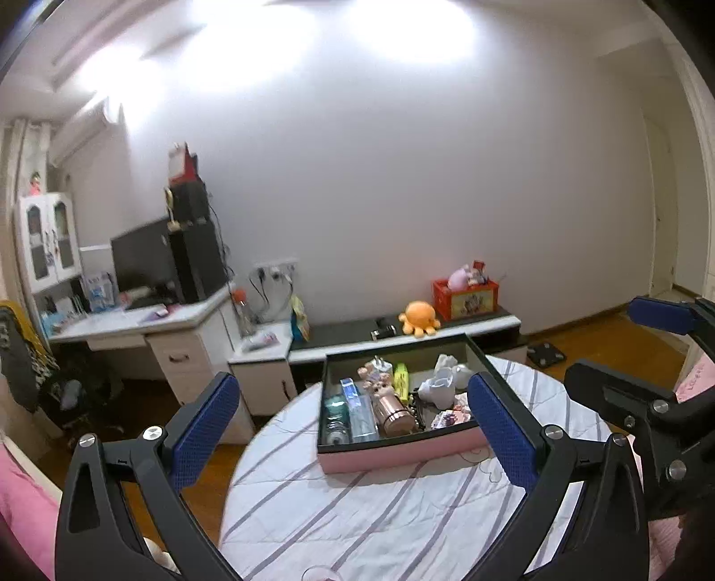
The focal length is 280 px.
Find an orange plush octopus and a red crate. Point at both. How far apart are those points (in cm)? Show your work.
Orange plush octopus: at (418, 317), depth ≈ 123.8 cm
Red crate: at (473, 301), depth ≈ 130.5 cm
Difference across the image ≈ 31.8 cm
Depth difference = 130.5 − 123.8 = 6.7 cm
Total distance = √(difference across the image² + depth difference²) = √(31.8² + 6.7²) = 32.5 cm
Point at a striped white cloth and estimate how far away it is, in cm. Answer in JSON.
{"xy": [413, 521], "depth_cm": 22.0}
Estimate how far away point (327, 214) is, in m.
1.36
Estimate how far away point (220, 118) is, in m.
1.17
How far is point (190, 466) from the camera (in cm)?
6.7
